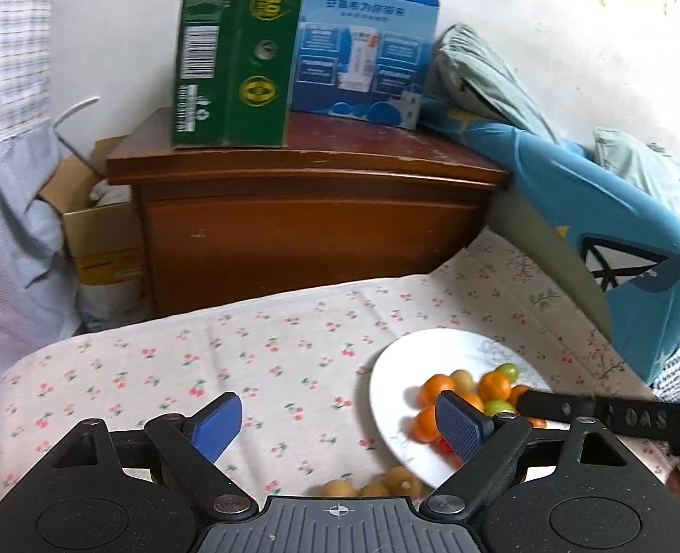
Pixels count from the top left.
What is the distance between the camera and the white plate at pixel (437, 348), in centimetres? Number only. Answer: 37.7
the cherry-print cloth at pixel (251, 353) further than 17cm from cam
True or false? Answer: true
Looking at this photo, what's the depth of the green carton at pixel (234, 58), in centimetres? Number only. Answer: 28.8
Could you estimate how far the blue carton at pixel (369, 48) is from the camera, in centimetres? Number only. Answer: 52.4
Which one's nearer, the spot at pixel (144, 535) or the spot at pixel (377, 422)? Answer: spot at pixel (144, 535)
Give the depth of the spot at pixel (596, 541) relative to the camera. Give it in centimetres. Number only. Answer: 3.6
